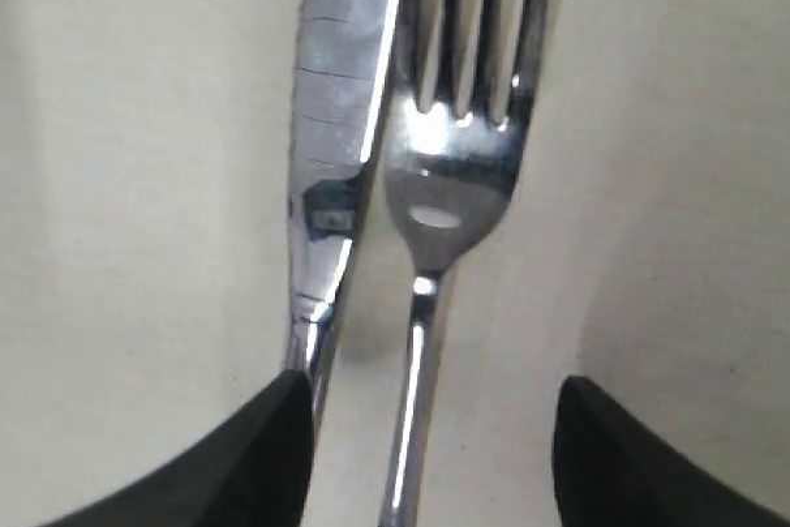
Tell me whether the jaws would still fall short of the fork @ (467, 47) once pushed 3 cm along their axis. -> no
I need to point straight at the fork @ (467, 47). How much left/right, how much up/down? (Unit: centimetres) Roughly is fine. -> 1 cm right / 7 cm up
